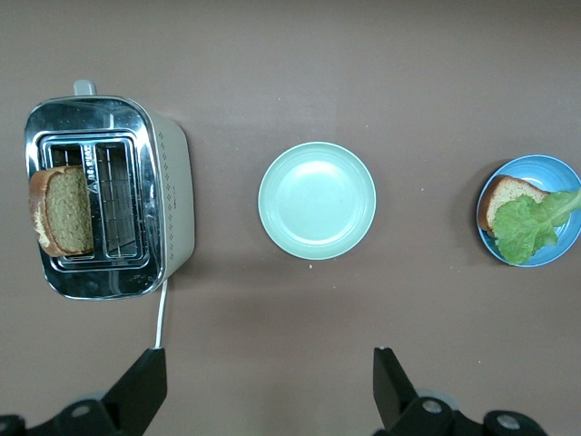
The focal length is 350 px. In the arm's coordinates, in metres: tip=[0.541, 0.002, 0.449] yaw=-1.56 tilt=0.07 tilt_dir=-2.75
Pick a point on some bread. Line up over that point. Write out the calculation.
Bread: at (59, 206)
Spot straight below the gripper: (280, 218)
Gap right in the image ≈ -0.247 m
Gap up in the image ≈ 0.049 m
Image right, in the arm's axes = (cos(yaw), sin(yaw)) = (cos(-1.56), sin(-1.56)) = (0.011, -1.000)
Image up, in the arm's axes = (-sin(yaw), cos(yaw)) = (1.000, 0.011)
Move = gap right × image right + gap up × image up = -0.247 × (0.011, -1.000) + 0.049 × (1.000, 0.011) = (0.046, 0.248) m
Goal = tip + move = (0.541, 0.002) + (0.046, 0.248) = (0.587, 0.250) m
Distance to move = √(0.046² + 0.248²) = 0.252 m
Lined up before the move (within 0.02 m)? 0.252 ≥ 0.02, so no
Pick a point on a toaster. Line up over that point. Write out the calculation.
Toaster: at (130, 150)
Spot straight below the gripper: (280, 218)
Gap right in the image ≈ -0.173 m
Gap up in the image ≈ 0.111 m
Image right, in the arm's axes = (cos(yaw), sin(yaw)) = (cos(-1.56), sin(-1.56)) = (0.011, -1.000)
Image up, in the arm's axes = (-sin(yaw), cos(yaw)) = (1.000, 0.011)
Move = gap right × image right + gap up × image up = -0.173 × (0.011, -1.000) + 0.111 × (1.000, 0.011) = (0.109, 0.174) m
Goal = tip + move = (0.541, 0.002) + (0.109, 0.174) = (0.650, 0.176) m
Distance to move = √(0.109² + 0.174²) = 0.205 m
Lined up before the move (within 0.02 m)? 0.205 ≥ 0.02, so no
